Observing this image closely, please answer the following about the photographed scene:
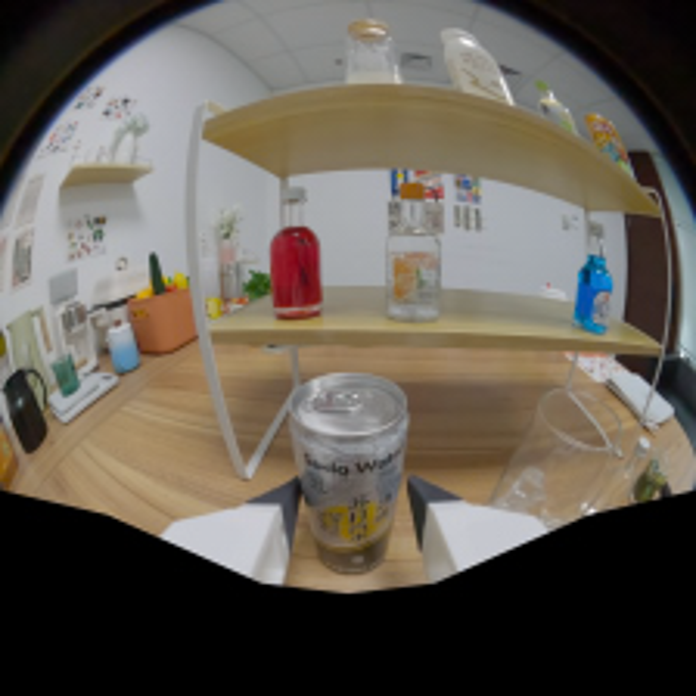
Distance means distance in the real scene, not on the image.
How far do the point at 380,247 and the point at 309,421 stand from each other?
193.7 centimetres

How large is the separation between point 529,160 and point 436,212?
5.919ft

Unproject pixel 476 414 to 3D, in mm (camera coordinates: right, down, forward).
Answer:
(176, 89, 336)

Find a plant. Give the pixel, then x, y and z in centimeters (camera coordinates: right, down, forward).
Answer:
(256,284), at (-47.0, -33.6, 130.9)

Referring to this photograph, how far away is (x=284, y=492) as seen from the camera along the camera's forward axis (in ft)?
0.35

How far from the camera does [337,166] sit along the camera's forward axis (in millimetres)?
274

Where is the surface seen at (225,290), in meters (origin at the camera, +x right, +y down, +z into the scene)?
(-0.305, -0.148, 0.615)

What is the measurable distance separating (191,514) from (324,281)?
1944mm

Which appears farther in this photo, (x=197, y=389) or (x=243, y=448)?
(x=197, y=389)

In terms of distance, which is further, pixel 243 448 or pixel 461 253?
pixel 461 253

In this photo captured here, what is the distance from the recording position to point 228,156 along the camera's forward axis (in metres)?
1.21

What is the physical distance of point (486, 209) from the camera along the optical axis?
5.376 feet

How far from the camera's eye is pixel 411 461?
0.878ft

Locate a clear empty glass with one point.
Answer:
(570, 458)

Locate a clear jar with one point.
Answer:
(414, 265)

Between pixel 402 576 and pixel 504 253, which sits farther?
pixel 504 253

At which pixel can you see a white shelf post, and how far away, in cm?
[203, 334], 17.9 cm

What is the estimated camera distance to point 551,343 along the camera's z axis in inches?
5.96

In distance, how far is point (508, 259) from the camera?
5.737 ft

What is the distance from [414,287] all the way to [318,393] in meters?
0.10

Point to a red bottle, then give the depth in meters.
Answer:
(296, 271), 0.182 meters

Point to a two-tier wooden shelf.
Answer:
(452, 324)

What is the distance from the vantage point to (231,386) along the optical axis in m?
0.43
